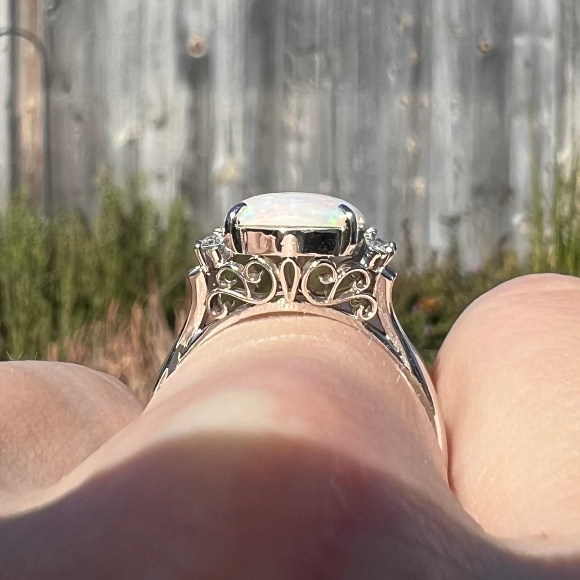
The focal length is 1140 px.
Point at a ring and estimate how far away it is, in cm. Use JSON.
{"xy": [297, 276], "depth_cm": 8.0}
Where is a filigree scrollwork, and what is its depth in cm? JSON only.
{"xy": [340, 287], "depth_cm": 8.6}
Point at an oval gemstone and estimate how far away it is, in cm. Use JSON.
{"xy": [294, 212], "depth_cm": 7.9}
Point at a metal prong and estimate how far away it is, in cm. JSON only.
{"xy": [234, 226], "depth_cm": 8.0}
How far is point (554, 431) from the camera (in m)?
0.069
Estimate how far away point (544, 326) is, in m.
0.076
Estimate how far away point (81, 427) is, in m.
0.078
